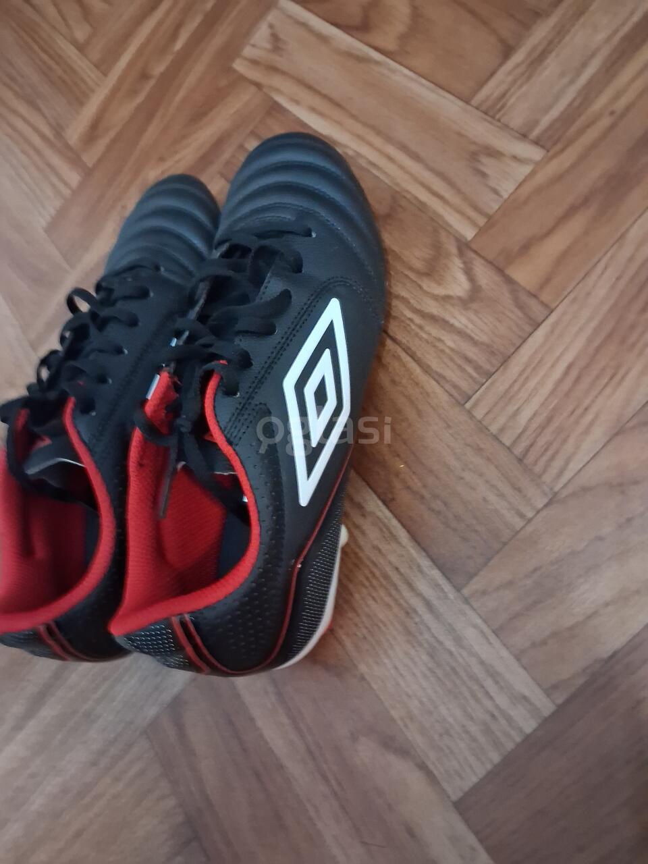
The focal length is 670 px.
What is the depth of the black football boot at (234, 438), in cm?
31.9
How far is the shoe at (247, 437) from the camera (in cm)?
31.9
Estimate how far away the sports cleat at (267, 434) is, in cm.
31.9
